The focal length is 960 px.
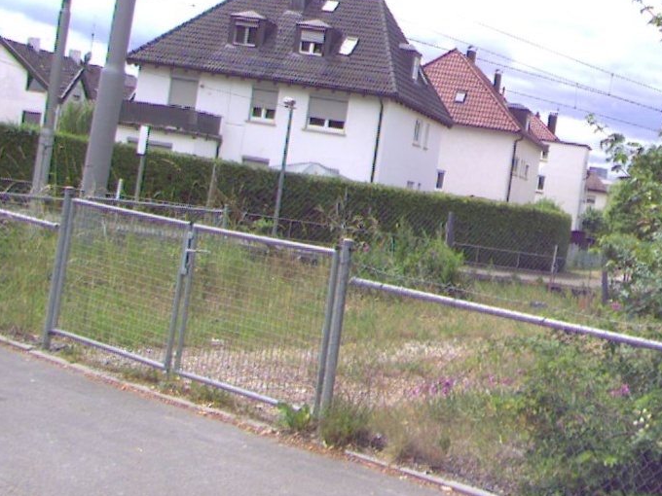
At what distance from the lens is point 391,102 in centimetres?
4095

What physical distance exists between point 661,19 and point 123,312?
6392 mm

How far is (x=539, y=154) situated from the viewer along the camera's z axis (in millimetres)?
63990

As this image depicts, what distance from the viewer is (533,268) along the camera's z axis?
34678 millimetres

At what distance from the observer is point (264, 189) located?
30.4 m

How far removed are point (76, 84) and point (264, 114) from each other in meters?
36.4

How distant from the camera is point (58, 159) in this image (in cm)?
2831

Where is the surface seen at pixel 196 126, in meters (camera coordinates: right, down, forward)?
(-5.24, -4.77, 41.58)

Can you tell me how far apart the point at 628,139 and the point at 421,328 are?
6.53 metres

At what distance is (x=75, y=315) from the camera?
8.70m

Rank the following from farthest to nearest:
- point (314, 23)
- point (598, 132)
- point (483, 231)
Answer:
point (314, 23), point (483, 231), point (598, 132)

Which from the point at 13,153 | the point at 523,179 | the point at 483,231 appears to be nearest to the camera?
the point at 13,153

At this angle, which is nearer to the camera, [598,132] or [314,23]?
[598,132]

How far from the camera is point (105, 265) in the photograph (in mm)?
10880

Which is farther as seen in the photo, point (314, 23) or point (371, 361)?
point (314, 23)

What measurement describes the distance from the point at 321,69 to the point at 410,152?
5.80 meters

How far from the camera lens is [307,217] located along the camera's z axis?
1228 inches

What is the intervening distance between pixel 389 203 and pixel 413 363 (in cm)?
2342

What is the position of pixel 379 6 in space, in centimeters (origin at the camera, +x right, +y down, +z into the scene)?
(231, -1082, 4524)

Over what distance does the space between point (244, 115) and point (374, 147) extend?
589cm

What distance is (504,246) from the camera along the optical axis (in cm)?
3385

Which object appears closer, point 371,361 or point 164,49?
point 371,361

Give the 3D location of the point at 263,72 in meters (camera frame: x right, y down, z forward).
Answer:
(-2.67, -7.16, 42.37)
